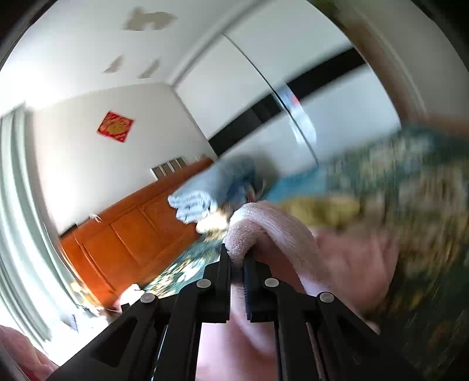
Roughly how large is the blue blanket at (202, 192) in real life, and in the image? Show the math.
Real size ≈ 79.3 cm
Endpoints: (174, 208), (255, 166)
Apparent size = sqrt((255 - 174)^2 + (208 - 166)^2) = 91 px
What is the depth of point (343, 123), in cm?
136.1
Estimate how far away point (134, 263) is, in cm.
104.9
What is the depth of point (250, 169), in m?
1.579
